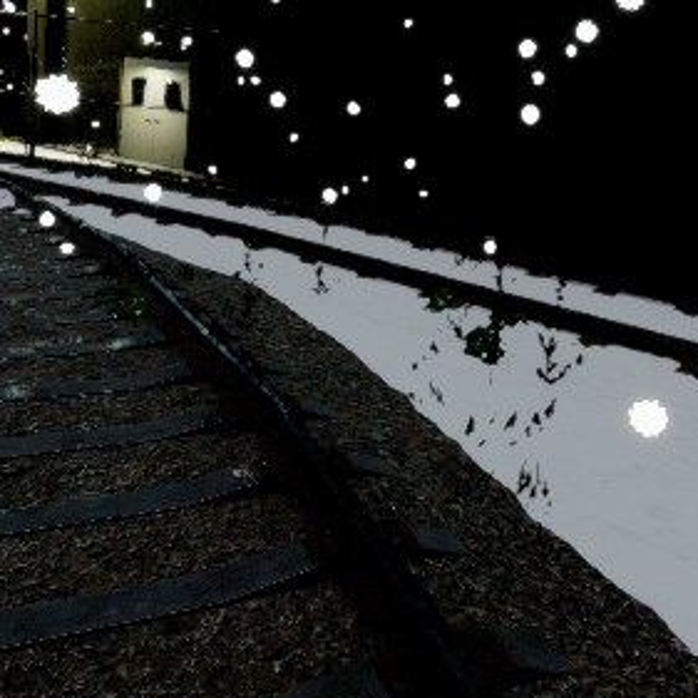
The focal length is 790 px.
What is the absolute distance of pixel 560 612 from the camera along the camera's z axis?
325cm

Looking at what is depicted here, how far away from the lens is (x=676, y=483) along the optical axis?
4.50 m

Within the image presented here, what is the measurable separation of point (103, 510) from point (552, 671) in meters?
2.03

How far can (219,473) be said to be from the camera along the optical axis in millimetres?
4104

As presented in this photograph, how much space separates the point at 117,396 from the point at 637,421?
3.09m

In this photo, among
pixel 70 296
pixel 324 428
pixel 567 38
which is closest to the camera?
pixel 324 428

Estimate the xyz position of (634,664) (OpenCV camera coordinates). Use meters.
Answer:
(1.06, 1.13, 2.99)

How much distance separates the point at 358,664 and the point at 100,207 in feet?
31.4

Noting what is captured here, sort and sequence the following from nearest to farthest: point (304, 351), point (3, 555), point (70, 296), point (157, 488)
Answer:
point (3, 555) → point (157, 488) → point (304, 351) → point (70, 296)

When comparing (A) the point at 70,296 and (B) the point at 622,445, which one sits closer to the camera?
(B) the point at 622,445

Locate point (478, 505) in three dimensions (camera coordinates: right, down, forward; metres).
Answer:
(0.67, 0.76, 4.09)

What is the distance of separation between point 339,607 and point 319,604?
0.08 metres

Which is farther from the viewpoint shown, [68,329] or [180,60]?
[180,60]

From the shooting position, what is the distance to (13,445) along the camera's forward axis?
4400 mm

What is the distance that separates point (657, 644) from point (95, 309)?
5162mm

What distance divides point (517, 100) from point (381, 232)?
3257 mm

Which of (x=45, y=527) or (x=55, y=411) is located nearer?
(x=45, y=527)

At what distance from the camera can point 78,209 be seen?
36.4ft

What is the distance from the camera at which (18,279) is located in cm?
768

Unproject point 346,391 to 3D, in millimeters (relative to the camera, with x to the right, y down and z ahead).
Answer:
(17, 249, 5512)

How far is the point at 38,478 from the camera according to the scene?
4.12m

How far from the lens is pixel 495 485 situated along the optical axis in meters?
4.39

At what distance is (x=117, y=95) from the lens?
20.3 metres
